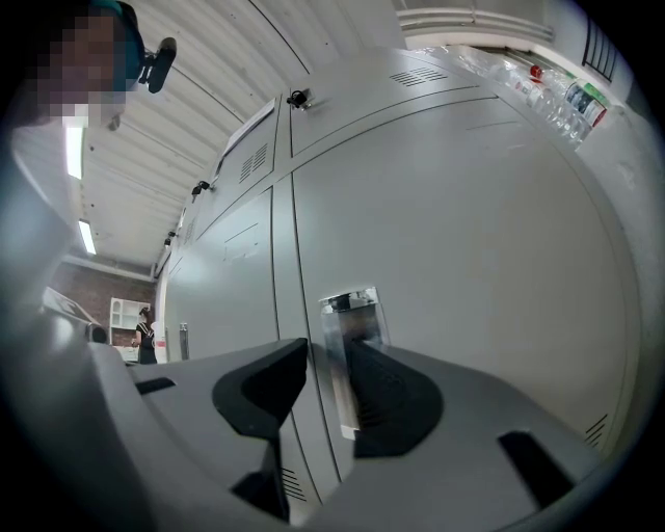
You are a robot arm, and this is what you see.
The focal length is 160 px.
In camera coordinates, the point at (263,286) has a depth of 14 cm.
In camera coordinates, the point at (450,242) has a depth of 8 cm.
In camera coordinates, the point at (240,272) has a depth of 17 cm.
